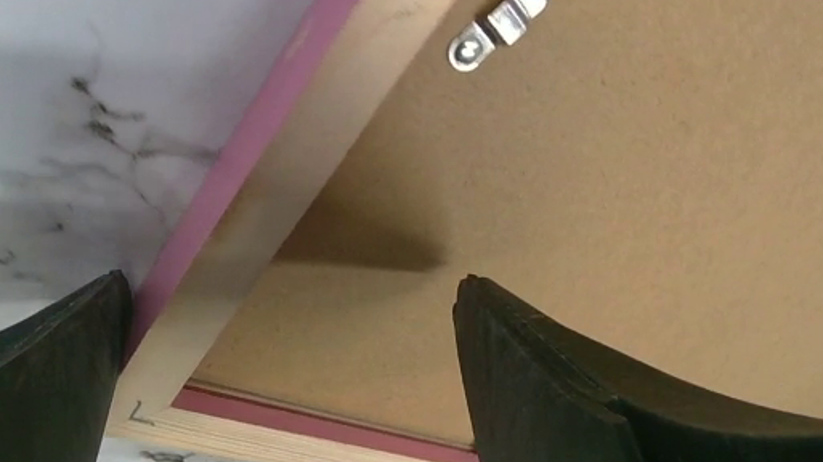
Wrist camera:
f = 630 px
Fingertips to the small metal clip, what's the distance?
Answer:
About 7.4 centimetres from the small metal clip.
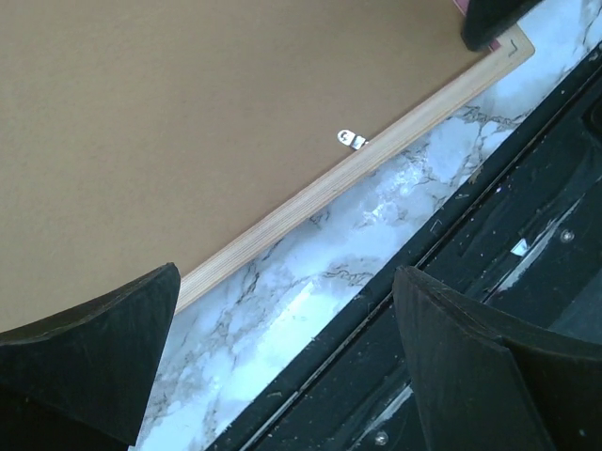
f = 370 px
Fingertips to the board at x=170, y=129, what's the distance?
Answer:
About 17.0 centimetres from the board.
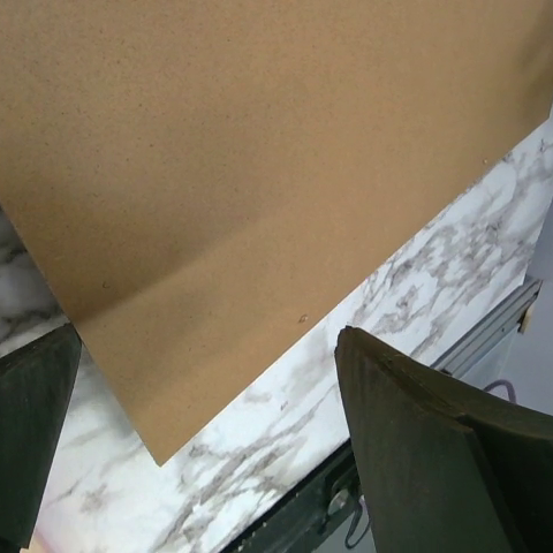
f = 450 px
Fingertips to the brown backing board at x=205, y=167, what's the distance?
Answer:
About 6.2 centimetres from the brown backing board at x=205, y=167.
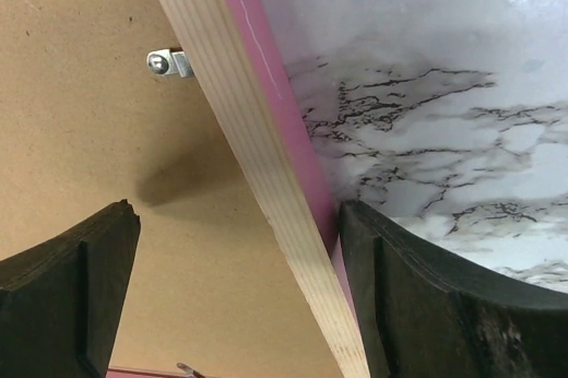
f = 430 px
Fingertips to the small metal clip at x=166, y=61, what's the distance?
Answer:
About 5.6 centimetres from the small metal clip at x=166, y=61.
